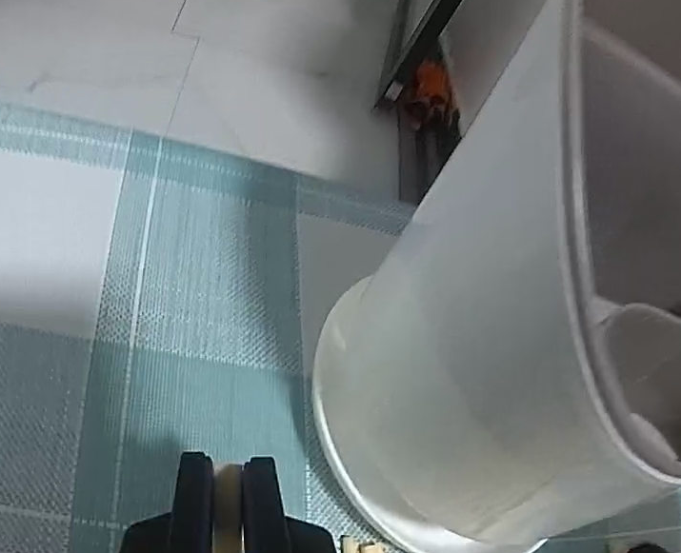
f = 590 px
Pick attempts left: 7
What distance is the holder at (509, 349) from the camera at?
The picture puts the holder at (509, 349) at a depth of 0.113 m.
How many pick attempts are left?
7 pick attempts
What's the camera's distance to point (463, 215)?
The range from the camera to point (463, 215) is 0.126 m.
Which is farther away in this picture, point (71, 520) or point (251, 31)?
Of point (71, 520) and point (251, 31), the camera is farther from point (251, 31).
What's the length of the vector from the holder at (509, 349) to point (463, 215)?
Measured in 3D, the distance from the holder at (509, 349) to point (463, 215) is 0.031 m.
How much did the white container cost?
Can't tell from the photo.
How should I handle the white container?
Grip its rim or side gently and keep it upright so it doesn't tip over.
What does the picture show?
A gripper's dark fingers hold something pale above a teal and white woven mat, beside a large white container.
